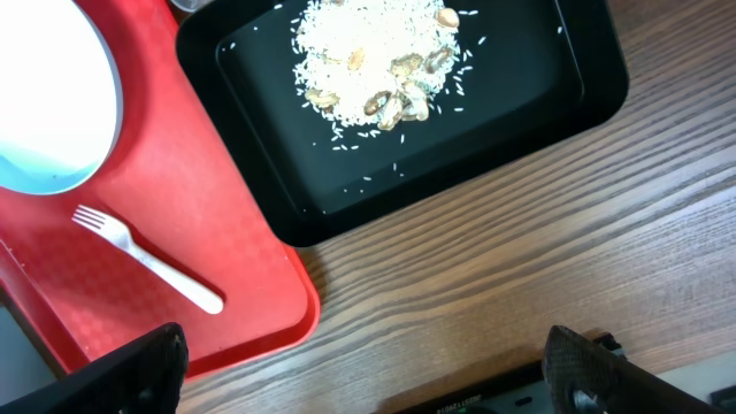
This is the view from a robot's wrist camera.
Prompt: Still short of the white fork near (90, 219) after the jaws advance 20 inches straight ahead? Reply YES or NO.
Response: NO

Prompt: left or right to line up w/ the white fork?
Response: Should be left.

